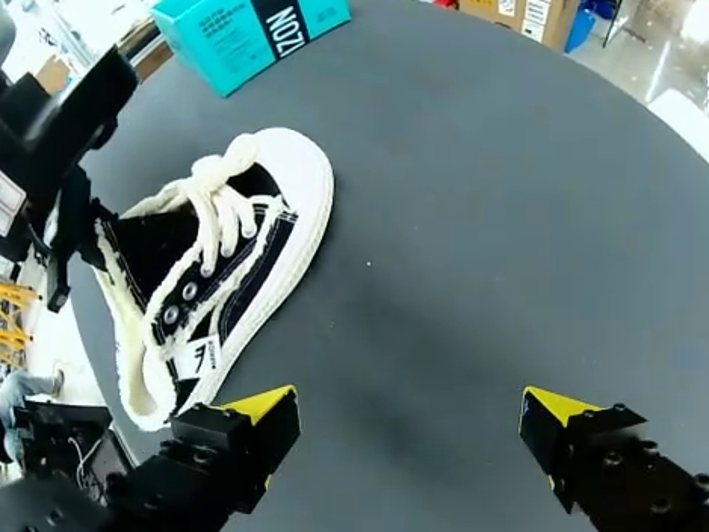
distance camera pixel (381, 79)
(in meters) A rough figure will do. 0.31 m
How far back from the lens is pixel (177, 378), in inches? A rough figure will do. 7 in
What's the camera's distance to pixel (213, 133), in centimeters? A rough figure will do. 34 cm
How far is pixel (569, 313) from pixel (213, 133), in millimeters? 413 mm
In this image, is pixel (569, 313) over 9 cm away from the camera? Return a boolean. True
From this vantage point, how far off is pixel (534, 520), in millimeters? 147 mm
